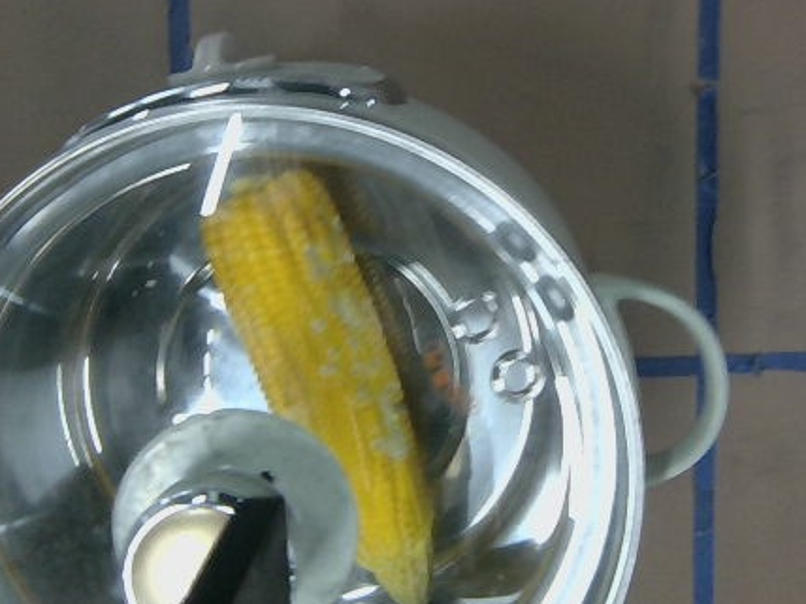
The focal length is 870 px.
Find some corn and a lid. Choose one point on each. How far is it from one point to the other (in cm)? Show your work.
Corn: at (319, 347), depth ≈ 31.5 cm
Lid: at (64, 384), depth ≈ 33.3 cm
Gap across the image ≈ 10.3 cm
Depth gap = 33.3 − 31.5 = 1.8 cm
Distance = √(gap across the image² + depth gap²) = √(10.3² + 1.8²) = 10.5 cm
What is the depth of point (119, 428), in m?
0.360
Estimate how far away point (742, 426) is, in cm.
41.7
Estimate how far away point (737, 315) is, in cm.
41.2
